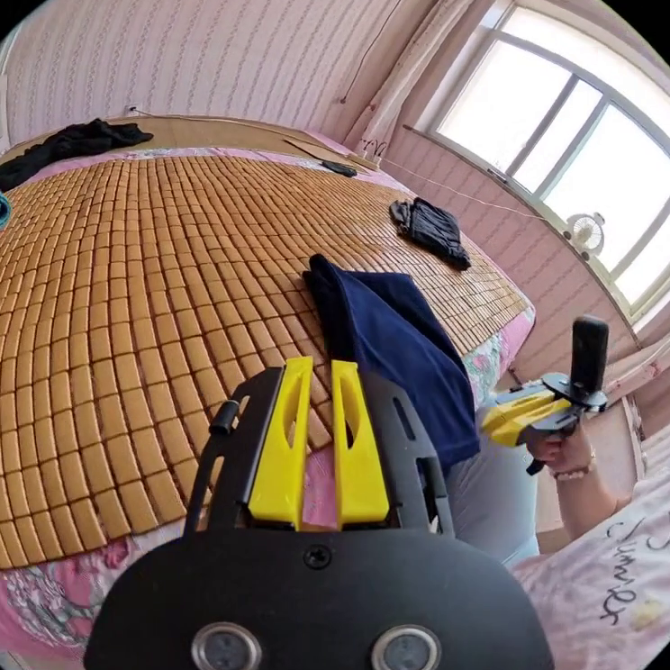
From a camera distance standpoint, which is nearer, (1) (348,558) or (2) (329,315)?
(1) (348,558)

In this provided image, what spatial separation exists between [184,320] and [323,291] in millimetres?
188

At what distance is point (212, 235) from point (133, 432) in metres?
0.34

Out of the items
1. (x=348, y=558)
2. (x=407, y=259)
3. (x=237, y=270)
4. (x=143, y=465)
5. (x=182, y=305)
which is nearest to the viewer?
(x=348, y=558)

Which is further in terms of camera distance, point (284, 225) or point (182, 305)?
point (284, 225)

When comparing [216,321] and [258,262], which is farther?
[258,262]

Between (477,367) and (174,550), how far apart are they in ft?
1.86

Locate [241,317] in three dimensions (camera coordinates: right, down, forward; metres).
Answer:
(-0.116, -0.023, 0.303)

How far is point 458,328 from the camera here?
539mm

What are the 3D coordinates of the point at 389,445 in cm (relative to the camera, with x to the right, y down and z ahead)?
(1.8, 3.5, 7.6)

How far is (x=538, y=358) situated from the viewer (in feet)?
5.20

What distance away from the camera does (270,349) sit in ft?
0.95

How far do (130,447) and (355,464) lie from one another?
20.9cm

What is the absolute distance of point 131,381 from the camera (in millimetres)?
194

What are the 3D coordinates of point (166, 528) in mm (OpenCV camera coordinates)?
(-134, 149, 134)

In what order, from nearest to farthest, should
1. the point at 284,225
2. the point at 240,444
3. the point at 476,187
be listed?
the point at 240,444 < the point at 284,225 < the point at 476,187

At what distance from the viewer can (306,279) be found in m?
0.40

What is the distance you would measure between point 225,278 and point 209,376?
0.519ft

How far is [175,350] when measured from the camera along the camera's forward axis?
9.29 inches

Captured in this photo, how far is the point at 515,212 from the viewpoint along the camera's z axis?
150.1 cm

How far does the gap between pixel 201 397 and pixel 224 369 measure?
0.04 metres

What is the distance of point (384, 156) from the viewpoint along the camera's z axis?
2.15 meters

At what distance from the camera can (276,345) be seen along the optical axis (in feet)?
0.98
